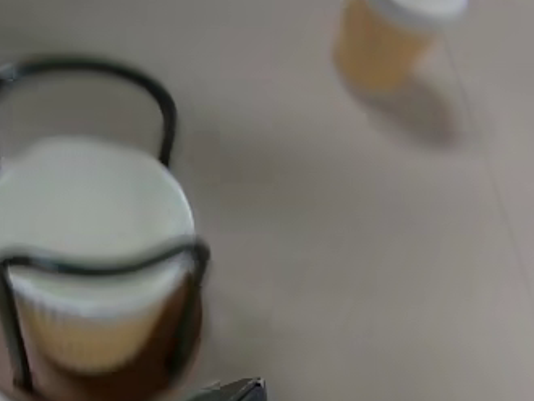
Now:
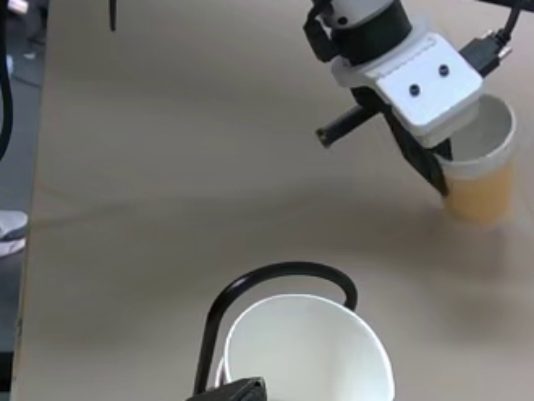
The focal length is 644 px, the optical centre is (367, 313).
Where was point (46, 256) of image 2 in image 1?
out of view
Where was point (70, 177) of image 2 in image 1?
out of view
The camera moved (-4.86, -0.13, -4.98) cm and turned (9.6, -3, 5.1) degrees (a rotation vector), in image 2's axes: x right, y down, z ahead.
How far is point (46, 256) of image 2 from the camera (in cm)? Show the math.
In image 1: out of view, so can't triangulate
Depth by eye ≈ 37.1 cm
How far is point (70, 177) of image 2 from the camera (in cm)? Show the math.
In image 1: out of view, so can't triangulate
Depth by eye ≈ 40.8 cm
